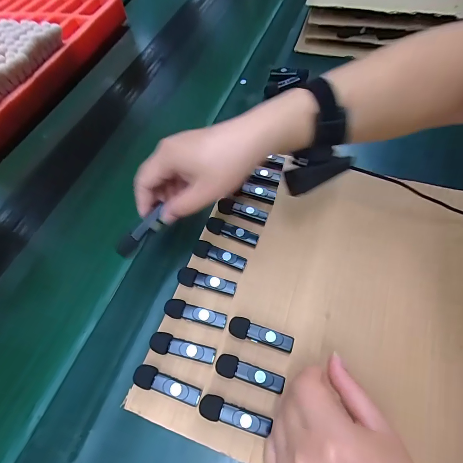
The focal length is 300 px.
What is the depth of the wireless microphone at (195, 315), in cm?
31.0
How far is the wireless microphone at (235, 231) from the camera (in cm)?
35.5
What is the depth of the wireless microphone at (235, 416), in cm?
26.4
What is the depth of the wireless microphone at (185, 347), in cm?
29.4
